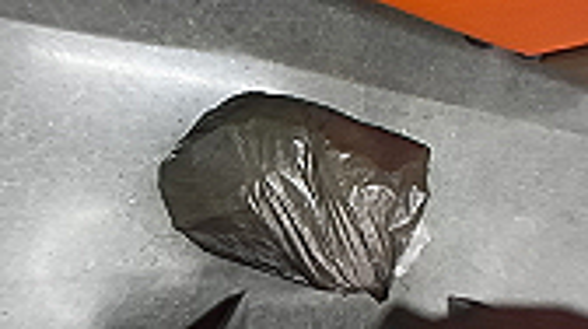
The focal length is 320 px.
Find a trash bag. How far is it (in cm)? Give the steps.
Pixel: (288, 194)
Opposite edges: (178, 149), (417, 229)
Size in pixels = √((417 − 178)² + (229 − 149)²) = 252 px
Physical size ≈ 29.3 cm
Distance = focal length × physical size ÷ size in pixels = 320 × 29.3 ÷ 252 = 37.2 cm
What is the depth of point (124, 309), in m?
0.499
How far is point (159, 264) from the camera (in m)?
0.517
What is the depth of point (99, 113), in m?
0.479
